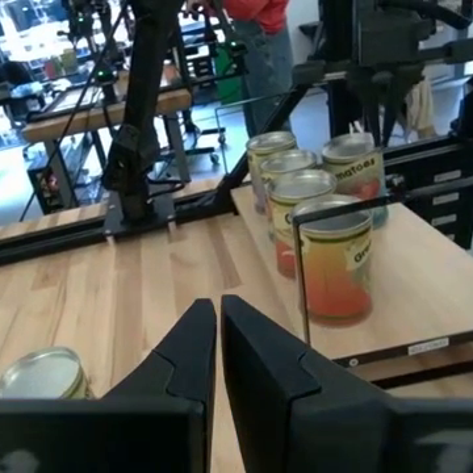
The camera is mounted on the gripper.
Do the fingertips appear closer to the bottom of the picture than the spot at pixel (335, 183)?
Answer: yes
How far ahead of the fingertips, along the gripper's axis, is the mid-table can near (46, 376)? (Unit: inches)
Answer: roughly 7.0 in
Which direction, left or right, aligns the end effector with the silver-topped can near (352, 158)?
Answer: right
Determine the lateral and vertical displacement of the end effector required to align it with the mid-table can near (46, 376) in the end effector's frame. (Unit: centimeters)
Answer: 11.1 cm left, then 15.7 cm down
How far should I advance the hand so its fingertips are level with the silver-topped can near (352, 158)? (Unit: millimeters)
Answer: roughly 364 mm
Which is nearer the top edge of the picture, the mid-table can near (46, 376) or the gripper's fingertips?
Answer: the gripper's fingertips
